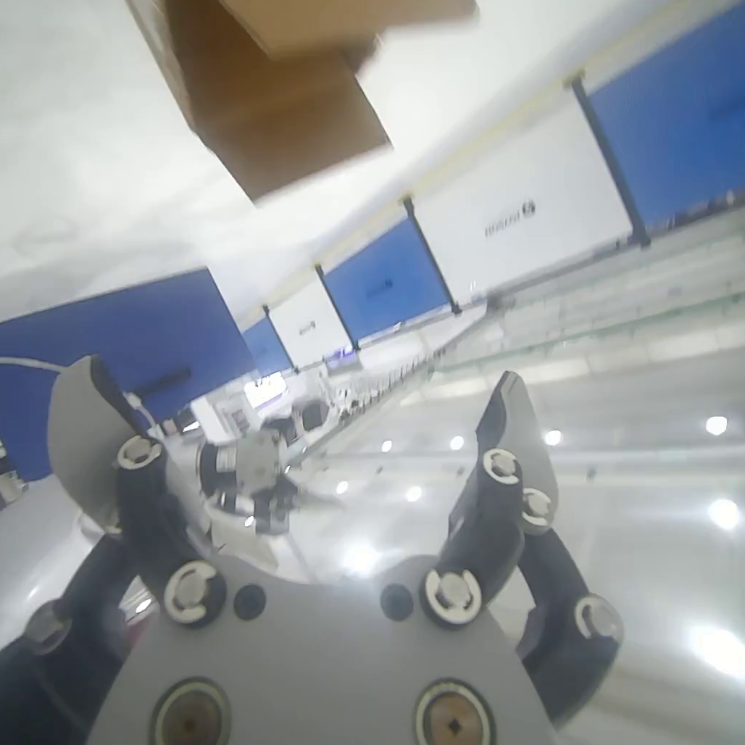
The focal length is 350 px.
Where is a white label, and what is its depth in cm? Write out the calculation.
Position in the image: (535, 204)
Edge pixels: (492, 148), (547, 269)
Size in the image = sqrt((547 - 492)^2 + (269 - 148)^2) = 133 px
Actual size ≈ 104.2 cm
Depth = focal length * actual size / size in the image = 350 * 104.2 / 133 = 274.2 cm
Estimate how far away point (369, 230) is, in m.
3.661
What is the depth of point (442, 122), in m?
0.434
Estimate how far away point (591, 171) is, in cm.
227.5
